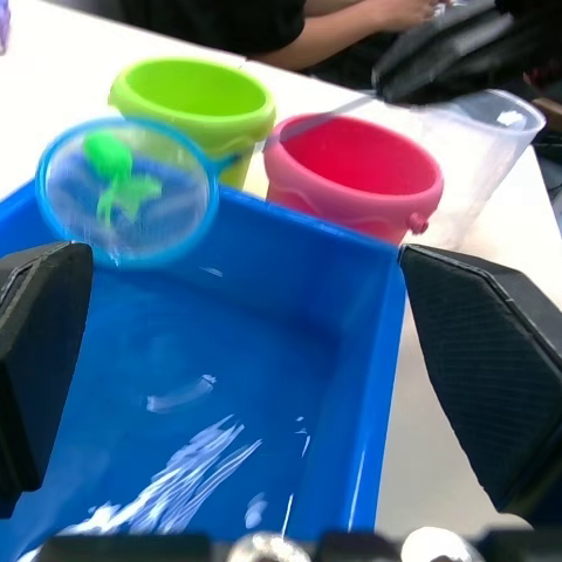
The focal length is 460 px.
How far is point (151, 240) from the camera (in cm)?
18.5
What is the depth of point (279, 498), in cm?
19.3
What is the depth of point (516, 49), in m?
0.176
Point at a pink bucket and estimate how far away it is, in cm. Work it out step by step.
Location: (379, 201)
Edges: (271, 145), (439, 202)
Span in pixels = sqrt((439 - 271)**2 + (202 - 145)**2) = 177 px
Actual span ~ 9.9 cm
Distance = focal length * actual span / span in pixels = 460 * 9.9 / 177 = 25.7 cm
